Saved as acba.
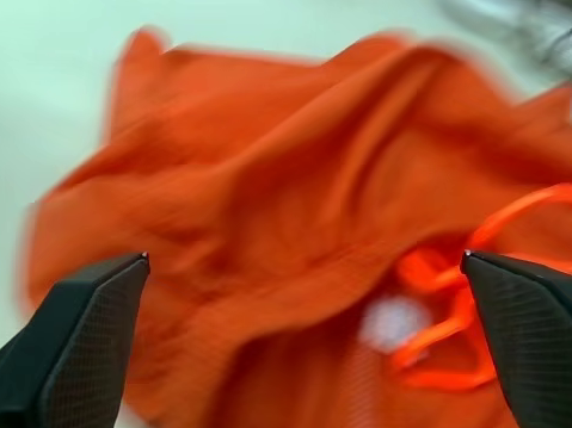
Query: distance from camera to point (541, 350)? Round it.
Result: It's 3 inches away.
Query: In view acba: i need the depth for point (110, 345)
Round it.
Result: The camera is 3 inches from point (110, 345).
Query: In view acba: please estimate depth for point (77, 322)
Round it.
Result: Close to 3 inches.
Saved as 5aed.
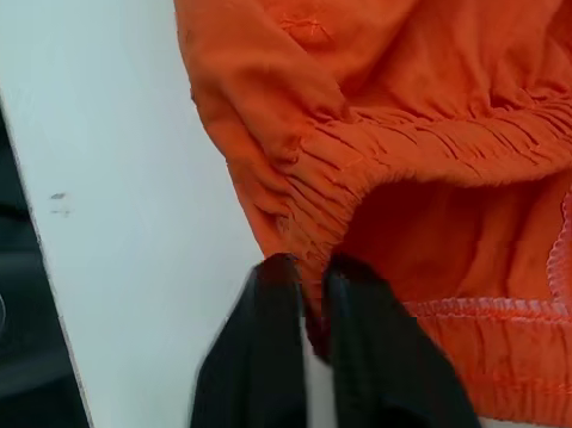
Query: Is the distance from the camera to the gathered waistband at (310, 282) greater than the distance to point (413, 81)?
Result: no
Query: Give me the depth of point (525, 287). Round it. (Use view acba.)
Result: Maybe 3 inches.
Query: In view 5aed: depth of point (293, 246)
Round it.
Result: It's 4 inches away.
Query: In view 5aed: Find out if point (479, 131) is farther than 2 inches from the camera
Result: yes
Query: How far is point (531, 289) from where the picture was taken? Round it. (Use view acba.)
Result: I'd estimate 3 inches.
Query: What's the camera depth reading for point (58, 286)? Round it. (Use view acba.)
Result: Estimated at 3 inches.
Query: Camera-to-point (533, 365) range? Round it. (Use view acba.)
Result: About 3 inches.
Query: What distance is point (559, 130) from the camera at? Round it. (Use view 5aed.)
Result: That's 4 inches.
